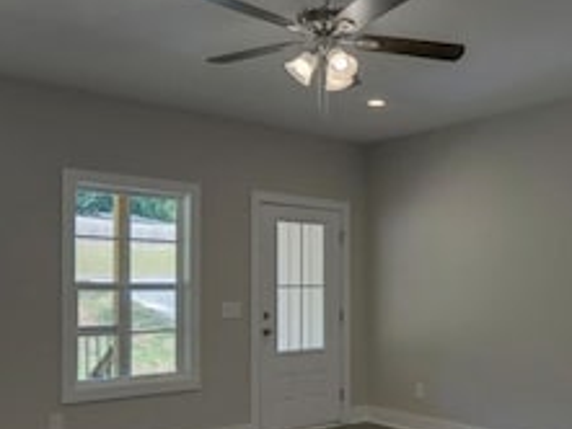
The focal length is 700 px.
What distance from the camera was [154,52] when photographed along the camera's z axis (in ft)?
14.4

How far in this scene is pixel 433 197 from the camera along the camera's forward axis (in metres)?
6.13

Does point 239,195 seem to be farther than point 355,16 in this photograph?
Yes

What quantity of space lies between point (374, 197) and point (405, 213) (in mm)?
465

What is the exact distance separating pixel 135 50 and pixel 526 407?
3.73m

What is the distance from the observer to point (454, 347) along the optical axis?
19.0 ft

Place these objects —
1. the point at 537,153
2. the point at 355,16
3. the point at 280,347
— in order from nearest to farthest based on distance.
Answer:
the point at 355,16 → the point at 537,153 → the point at 280,347

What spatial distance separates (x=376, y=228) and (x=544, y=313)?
2.07m

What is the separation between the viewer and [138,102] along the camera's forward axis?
5530 millimetres

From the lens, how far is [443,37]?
3.90 m

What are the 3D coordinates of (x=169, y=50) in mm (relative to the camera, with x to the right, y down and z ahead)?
(-645, -940, 4316)

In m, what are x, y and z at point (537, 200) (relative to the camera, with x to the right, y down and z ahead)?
(1.95, -0.10, 5.21)

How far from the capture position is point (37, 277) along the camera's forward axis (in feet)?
16.4

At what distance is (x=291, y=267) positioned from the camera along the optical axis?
637cm

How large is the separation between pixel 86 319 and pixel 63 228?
0.67 metres

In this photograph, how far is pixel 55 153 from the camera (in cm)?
515

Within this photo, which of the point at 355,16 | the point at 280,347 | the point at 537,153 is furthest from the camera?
the point at 280,347

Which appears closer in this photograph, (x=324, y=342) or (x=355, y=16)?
(x=355, y=16)

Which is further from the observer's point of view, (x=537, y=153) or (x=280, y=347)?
(x=280, y=347)

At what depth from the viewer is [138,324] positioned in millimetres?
5463

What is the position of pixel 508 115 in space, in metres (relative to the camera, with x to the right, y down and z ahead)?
(1.80, -0.78, 5.51)

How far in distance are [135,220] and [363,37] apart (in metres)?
2.92

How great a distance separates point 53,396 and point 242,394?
154cm
